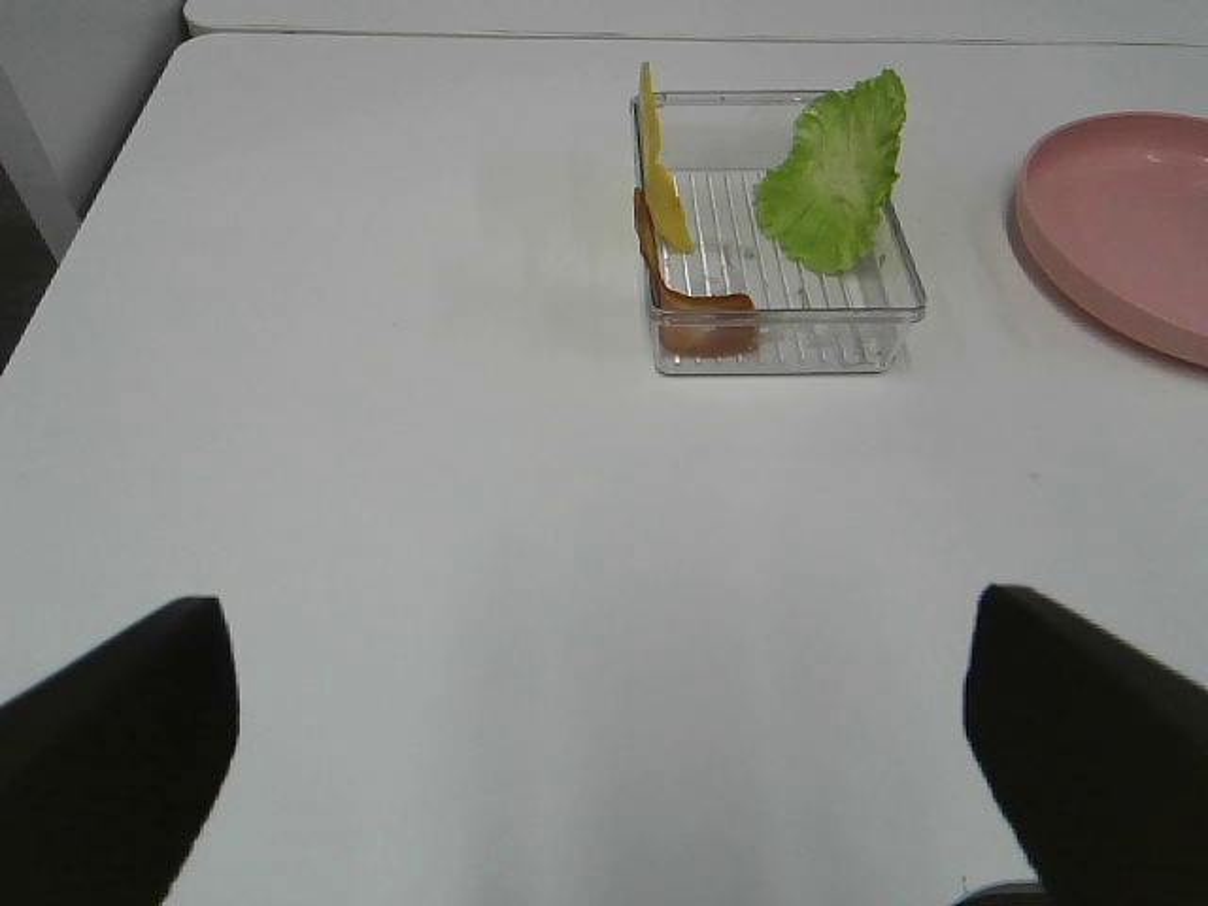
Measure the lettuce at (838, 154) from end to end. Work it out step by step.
Actual size: about 9.8 cm
Edge pixels: (800, 258), (865, 81)
Size in the image = sqrt((865 - 800)^2 + (258 - 81)^2) = 189 px
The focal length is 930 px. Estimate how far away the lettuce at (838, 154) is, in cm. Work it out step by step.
Depth = focal length * actual size / size in the image = 930 * 9.8 / 189 = 48.2 cm
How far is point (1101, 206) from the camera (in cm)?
56.5
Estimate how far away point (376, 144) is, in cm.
59.4
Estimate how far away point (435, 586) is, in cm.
39.1
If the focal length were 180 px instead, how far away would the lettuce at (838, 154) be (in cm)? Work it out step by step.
Depth = focal length * actual size / size in the image = 180 * 9.8 / 189 = 9.3 cm
